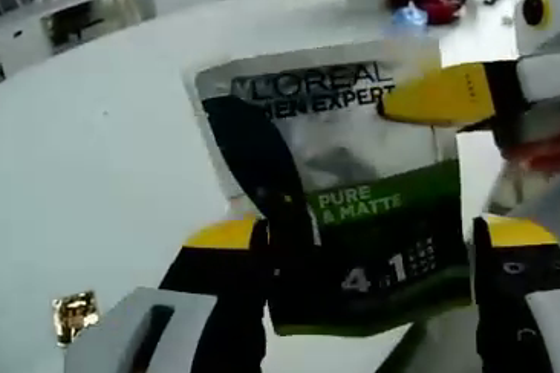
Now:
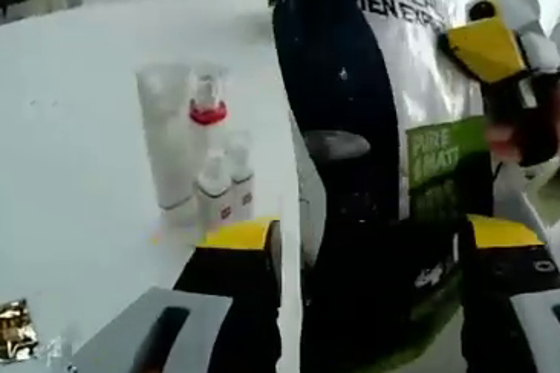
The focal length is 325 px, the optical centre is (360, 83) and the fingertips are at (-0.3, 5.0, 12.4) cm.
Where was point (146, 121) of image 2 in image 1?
[200, 119]
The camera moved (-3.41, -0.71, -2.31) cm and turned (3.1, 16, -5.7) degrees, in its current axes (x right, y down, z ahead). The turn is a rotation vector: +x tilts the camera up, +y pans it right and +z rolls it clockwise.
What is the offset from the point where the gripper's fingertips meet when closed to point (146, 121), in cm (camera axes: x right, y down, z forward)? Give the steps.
Match in image 1: (200, 119)
Lens distortion: too large to triangulate
Depth ~ 23.1 cm
Right of the camera ~ -18.2 cm
Down from the camera ~ 3.3 cm
Offset = (right, down, depth) - fingertips = (-18.2, 3.3, 23.1) - (-0.3, 5.0, 12.4) = (-17.9, -1.7, 10.7) cm
Between the fingers? no
